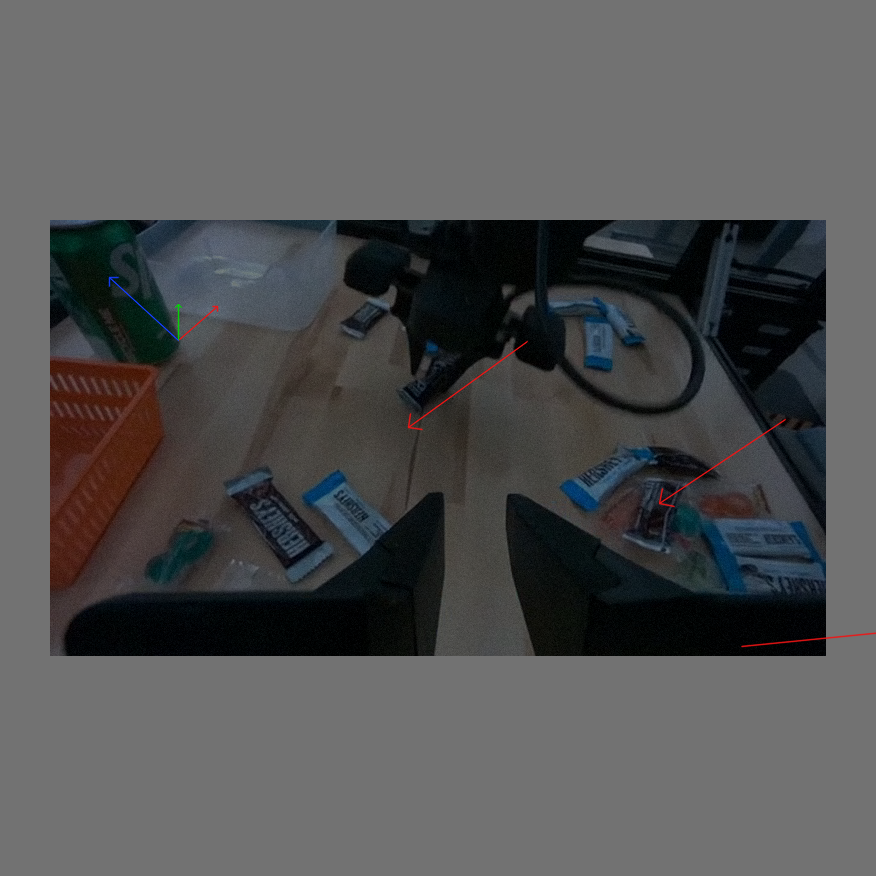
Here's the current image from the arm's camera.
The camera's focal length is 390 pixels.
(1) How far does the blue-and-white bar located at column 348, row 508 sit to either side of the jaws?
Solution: Left by 7.6 cm.
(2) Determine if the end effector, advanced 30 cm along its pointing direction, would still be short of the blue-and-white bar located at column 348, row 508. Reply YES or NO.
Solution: NO.
